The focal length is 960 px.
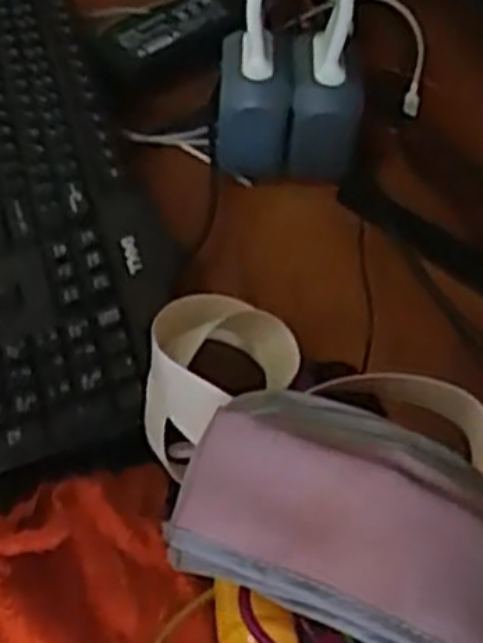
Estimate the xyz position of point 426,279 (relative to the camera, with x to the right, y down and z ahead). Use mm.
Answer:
(120, -28, 632)

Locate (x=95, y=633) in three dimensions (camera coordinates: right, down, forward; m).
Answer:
(-0.072, 0.154, 0.468)

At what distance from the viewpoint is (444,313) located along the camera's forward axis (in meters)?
0.621

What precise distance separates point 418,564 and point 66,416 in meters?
0.235

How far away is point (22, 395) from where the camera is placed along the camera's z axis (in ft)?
1.748

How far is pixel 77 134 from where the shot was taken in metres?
0.664

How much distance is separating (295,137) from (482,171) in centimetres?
14.4

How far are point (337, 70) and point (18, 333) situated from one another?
270 mm

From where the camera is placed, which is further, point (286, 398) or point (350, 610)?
point (286, 398)

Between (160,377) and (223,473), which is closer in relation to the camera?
(223,473)

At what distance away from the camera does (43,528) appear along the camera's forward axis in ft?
1.598

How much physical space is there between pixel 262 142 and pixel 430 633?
40.8 centimetres

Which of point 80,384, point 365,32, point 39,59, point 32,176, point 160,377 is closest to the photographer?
point 160,377

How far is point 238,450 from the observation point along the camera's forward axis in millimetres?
376

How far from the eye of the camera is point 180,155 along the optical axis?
71.5 centimetres

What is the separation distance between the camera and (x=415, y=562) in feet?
1.127

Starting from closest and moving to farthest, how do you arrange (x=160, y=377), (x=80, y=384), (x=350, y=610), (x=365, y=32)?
(x=350, y=610) < (x=160, y=377) < (x=80, y=384) < (x=365, y=32)

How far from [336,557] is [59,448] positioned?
0.214 metres

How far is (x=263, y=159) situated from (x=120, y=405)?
23.9 centimetres

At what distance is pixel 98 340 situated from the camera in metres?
0.548

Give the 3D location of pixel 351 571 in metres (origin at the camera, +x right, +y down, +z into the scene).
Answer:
(0.039, 0.089, 0.345)

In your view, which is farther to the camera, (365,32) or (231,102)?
(365,32)

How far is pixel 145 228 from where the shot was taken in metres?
0.629
